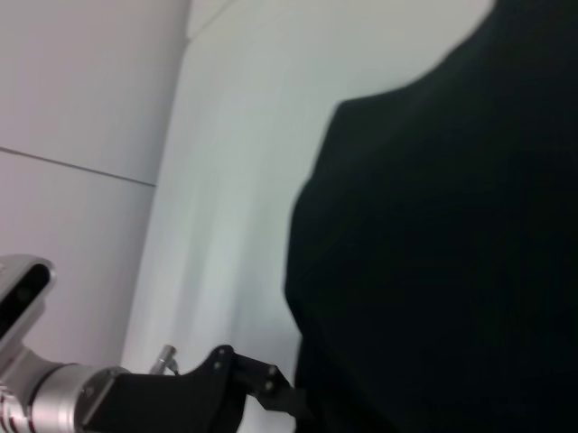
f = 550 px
Query: How far would I have to move to get from the black shirt near [452, 225] to the point at [48, 176] in a straight line (centimetres)? Leave out the unit.
Result: 65.9
Query: i need the depth for the point at [56, 43]
(Unit: centimetres) Leave out the unit.
Result: 77.4
Query: How far is the black shirt near [452, 225] from where the picture was taken (centimetres)? Leave out the unit.
Result: 26.7
Query: Camera distance of the point at [228, 224] (centimetres)? Leave out the unit.
Result: 52.7
Query: Please tell me the depth of the point at [521, 258] as seen from the camera. (Unit: centimetres) Leave out the unit.
Result: 23.4
Query: Please report the distance between the lens and the point at [50, 185]. (Unit: centimetres) Leave out the unit.
Result: 77.2
Query: Figure out whether the point at [520, 72] or the point at [48, 176] is nearer the camera.
Result: point at [520, 72]
